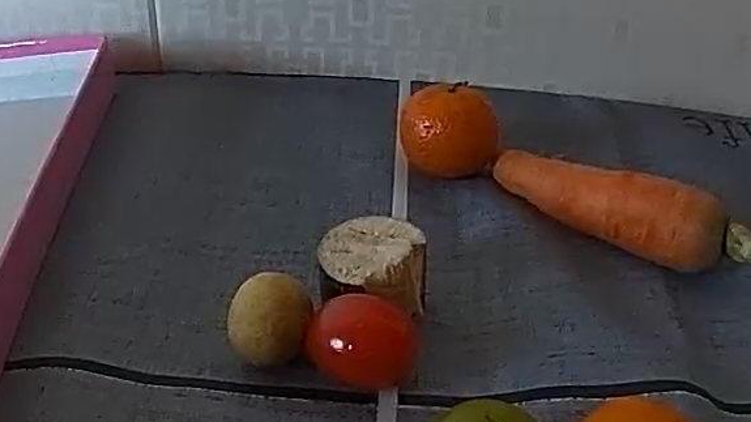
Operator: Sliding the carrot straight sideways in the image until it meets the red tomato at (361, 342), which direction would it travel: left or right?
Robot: left
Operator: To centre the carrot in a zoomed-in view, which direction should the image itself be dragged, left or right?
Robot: left
